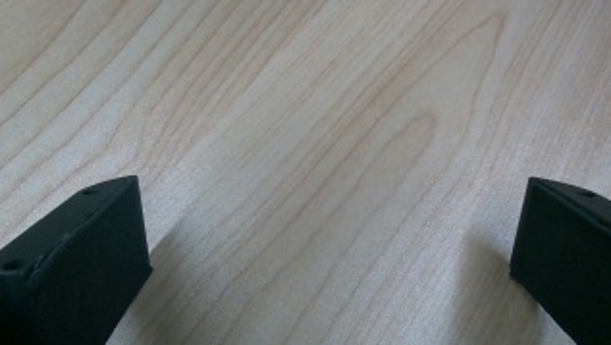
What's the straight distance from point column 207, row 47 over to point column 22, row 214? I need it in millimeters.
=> About 69 mm, straight-line.
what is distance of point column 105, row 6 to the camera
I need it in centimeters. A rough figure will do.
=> It's roughly 14 cm from the lens.
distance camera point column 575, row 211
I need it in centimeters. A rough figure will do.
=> Estimated at 7 cm.
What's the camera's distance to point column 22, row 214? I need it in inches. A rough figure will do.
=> Looks like 4 in.
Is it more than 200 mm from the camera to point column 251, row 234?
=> no
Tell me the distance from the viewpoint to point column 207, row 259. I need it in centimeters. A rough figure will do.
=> I'd say 10 cm.
